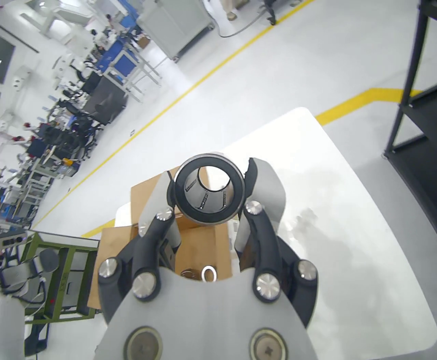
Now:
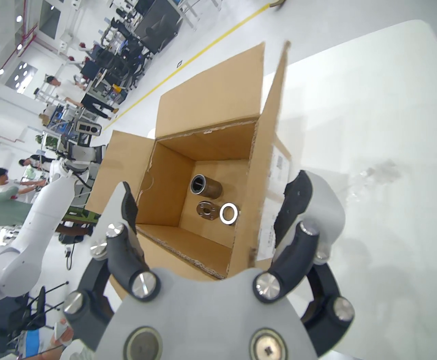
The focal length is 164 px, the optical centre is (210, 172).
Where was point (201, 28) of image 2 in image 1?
[147, 101]
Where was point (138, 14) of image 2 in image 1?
[85, 93]
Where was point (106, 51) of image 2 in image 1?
[54, 129]
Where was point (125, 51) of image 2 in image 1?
[74, 126]
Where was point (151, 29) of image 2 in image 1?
[100, 105]
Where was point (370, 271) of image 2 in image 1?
[321, 290]
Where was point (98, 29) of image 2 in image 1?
[42, 106]
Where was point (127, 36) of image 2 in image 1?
[76, 113]
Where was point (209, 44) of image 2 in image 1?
[158, 114]
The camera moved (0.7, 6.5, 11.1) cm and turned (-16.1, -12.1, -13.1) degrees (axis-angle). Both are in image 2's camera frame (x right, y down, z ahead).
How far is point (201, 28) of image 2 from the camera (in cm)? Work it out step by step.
In image 1: (147, 101)
Lens distortion: too large to triangulate
Depth by eye: about 258.9 cm
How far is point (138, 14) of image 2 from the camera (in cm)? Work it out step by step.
In image 1: (85, 93)
Lens distortion: too large to triangulate
Depth by eye: about 320.6 cm
